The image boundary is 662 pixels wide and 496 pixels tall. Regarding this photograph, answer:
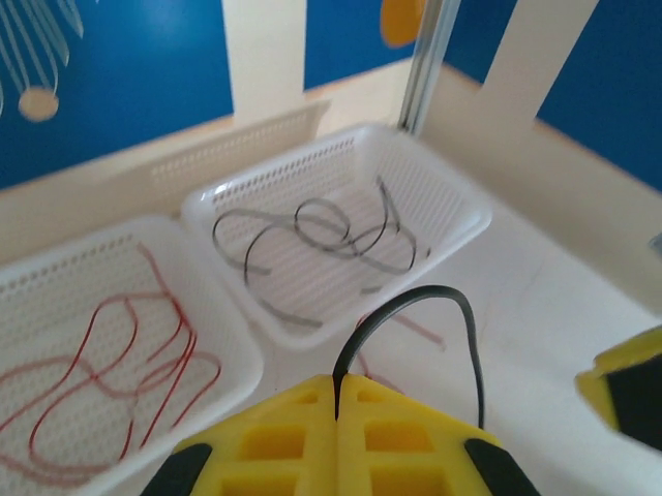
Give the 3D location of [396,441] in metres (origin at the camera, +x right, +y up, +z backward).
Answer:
(0.012, -0.035, -0.072)

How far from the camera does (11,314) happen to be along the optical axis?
448 mm

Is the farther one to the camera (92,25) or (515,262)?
(515,262)

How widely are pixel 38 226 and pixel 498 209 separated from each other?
69.7 cm

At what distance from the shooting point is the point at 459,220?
22.71 inches

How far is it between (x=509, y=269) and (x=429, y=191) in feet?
0.569

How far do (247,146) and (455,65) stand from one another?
412mm

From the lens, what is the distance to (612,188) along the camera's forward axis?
2.035 ft

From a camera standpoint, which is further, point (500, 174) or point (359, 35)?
point (500, 174)

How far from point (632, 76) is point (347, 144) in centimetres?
40.0

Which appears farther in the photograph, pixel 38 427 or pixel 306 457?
pixel 38 427

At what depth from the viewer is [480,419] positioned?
474 millimetres

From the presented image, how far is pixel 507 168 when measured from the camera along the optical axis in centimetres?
75.4

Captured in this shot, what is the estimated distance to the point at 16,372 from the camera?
1.497 feet

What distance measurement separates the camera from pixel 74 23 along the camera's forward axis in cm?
40.7

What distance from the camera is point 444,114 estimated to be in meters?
0.814

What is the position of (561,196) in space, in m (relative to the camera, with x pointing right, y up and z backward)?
(0.393, 0.087, -0.692)

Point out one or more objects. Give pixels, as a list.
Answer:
- black-cable basket (434, 181)
- thin black cable (424, 291)
- red-cable basket (62, 274)
